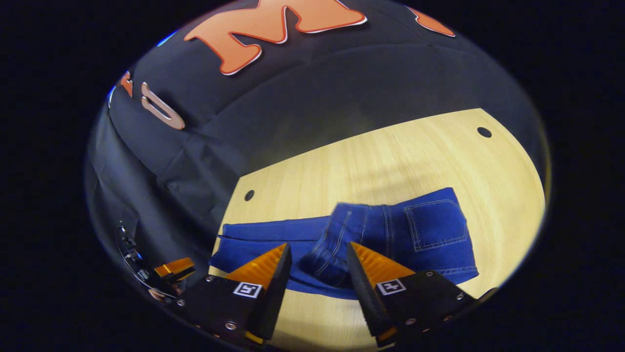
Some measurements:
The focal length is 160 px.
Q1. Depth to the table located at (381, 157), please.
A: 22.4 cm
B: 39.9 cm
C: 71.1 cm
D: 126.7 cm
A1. B

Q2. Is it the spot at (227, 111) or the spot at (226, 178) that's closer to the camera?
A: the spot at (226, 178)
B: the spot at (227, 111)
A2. B

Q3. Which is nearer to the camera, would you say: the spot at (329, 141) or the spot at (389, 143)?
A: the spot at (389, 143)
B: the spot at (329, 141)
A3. A

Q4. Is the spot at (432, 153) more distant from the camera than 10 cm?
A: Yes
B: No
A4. A

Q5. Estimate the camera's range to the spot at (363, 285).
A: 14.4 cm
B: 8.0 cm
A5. B

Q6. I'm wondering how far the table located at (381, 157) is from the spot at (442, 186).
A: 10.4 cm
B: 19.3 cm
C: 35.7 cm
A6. B

